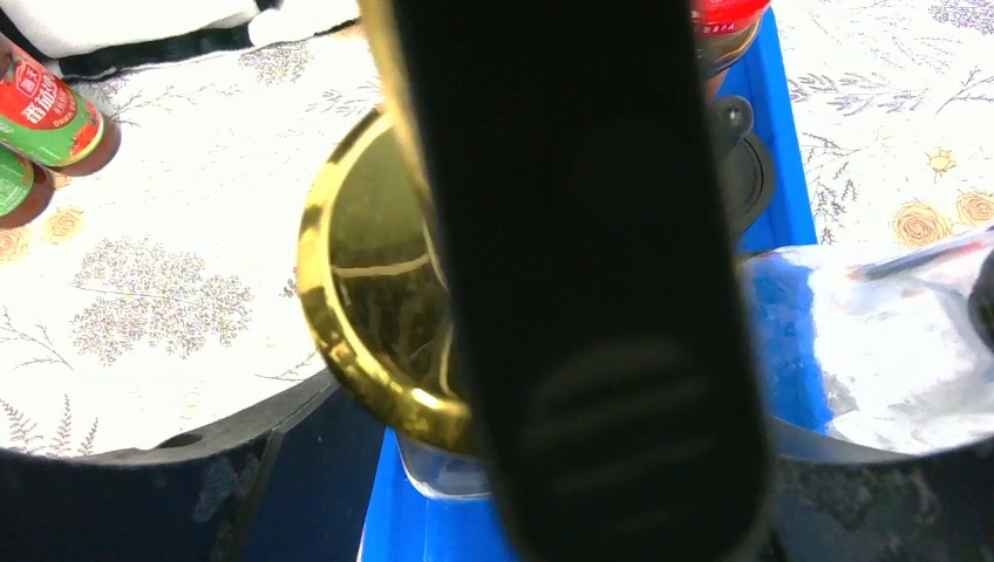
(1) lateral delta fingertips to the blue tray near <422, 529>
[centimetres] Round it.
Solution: Approximately 4 centimeters left.
